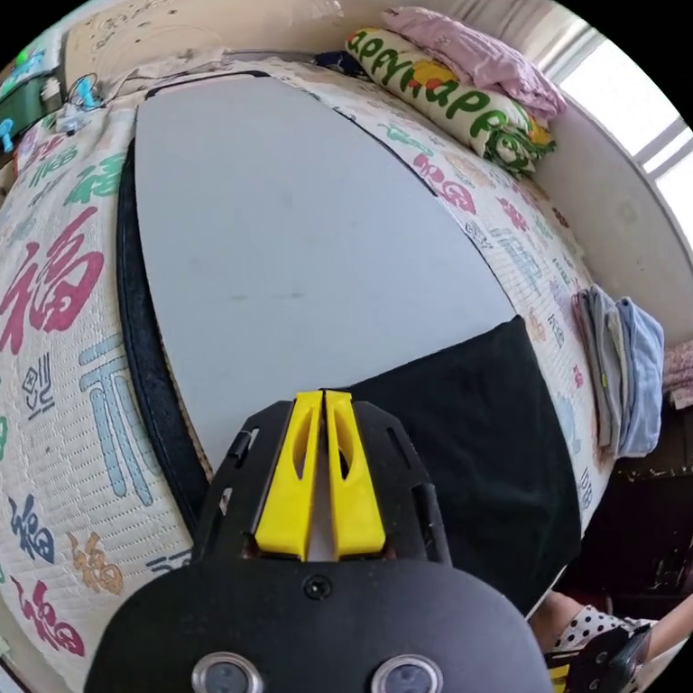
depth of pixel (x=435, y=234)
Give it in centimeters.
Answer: 46.1 centimeters
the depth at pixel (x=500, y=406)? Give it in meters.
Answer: 0.340 meters
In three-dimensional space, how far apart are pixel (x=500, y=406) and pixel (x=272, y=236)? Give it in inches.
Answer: 16.4 inches
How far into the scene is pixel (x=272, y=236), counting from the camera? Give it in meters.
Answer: 0.333 meters
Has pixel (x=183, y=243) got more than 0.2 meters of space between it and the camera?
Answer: Yes
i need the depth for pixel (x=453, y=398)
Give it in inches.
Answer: 12.4 inches
